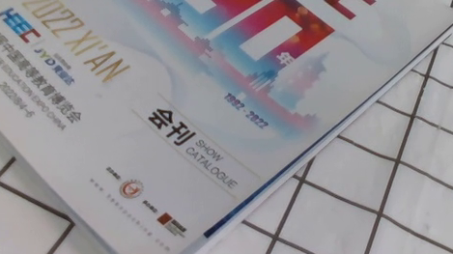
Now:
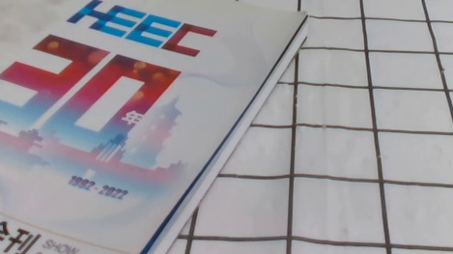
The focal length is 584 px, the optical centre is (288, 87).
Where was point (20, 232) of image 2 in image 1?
[181, 124]
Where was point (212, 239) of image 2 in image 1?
[319, 188]
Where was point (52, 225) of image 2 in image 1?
[206, 129]
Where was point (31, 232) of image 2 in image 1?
[189, 128]
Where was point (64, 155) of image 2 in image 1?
[225, 72]
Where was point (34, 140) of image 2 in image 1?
[205, 49]
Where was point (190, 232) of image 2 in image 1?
[303, 175]
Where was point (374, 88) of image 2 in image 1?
out of view
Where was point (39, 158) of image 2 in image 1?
[206, 67]
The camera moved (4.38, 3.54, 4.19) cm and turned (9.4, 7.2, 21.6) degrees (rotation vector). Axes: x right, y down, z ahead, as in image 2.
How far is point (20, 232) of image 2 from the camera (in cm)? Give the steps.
Match in image 1: (181, 124)
Lens distortion: small
Without the rotation = (181, 124) rotated by (-9.4, -7.2, -21.6) degrees = (141, 276)
Parallax in x = 141 - 20 = 121 px
Pixels from centre = 141 - 288 = -147 px
Depth = (focal length · move right - pixels from centre · move ahead) / parallax = (584 · 4.38 - (-147) · 4.19) / 121 = (2557.92 - (-615.93)) / 121 = 3173.85 / 121 = 26.2 cm
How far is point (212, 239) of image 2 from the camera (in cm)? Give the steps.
Match in image 1: (319, 188)
Lens distortion: small
Without the rotation = (319, 188) rotated by (-9.4, -7.2, -21.6) degrees = (302, 282)
Parallax in x = 302 - 212 = 90 px
Pixels from centre = 302 - 288 = 14 px
Depth = (focal length · move right - pixels from centre · move ahead) / parallax = (584 · 4.38 - 14 · 4.19) / 90 = (2557.92 - 58.66) / 90 = 2499.26 / 90 = 27.8 cm
